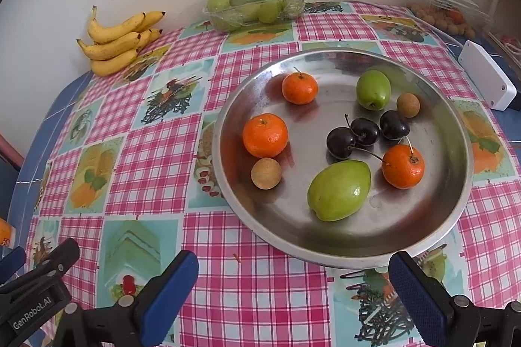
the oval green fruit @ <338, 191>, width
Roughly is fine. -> 53 mm
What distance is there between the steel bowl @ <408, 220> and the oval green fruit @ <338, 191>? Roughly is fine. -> 71 mm
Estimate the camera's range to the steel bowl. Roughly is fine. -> 171 mm
